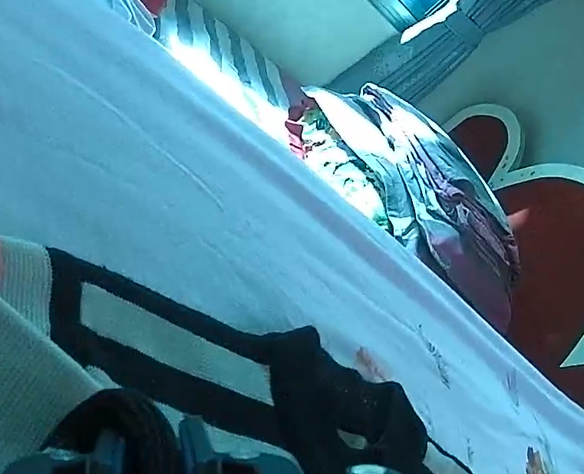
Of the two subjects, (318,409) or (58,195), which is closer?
(58,195)

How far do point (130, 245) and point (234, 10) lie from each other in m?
1.66

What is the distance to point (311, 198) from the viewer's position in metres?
0.46

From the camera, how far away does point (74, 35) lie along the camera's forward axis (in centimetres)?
32.5

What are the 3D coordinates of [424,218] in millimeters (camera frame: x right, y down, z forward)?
(280, -41, 1180)

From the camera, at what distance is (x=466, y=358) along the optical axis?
0.56 m

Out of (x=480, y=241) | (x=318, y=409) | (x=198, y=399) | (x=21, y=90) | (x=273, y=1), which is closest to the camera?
(x=198, y=399)

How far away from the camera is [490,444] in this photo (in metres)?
0.51

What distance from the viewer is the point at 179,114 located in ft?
1.22

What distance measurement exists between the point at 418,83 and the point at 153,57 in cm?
174.6

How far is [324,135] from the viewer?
144.4 centimetres

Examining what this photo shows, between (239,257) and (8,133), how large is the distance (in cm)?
14.6

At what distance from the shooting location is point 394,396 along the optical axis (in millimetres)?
361

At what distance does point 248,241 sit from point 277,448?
0.13m

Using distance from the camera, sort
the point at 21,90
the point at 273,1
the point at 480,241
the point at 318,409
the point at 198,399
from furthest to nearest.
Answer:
the point at 273,1 > the point at 480,241 > the point at 318,409 > the point at 21,90 > the point at 198,399

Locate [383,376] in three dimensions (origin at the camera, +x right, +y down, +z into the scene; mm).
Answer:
(66, 95, 391)

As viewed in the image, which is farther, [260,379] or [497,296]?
[497,296]

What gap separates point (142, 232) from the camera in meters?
0.27

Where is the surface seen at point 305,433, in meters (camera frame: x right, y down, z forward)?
(0.009, 0.095, 0.270)

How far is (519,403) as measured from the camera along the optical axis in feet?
2.16

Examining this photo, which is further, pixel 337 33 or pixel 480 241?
pixel 337 33

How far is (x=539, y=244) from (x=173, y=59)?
152.5 centimetres

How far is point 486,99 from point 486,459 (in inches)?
73.61
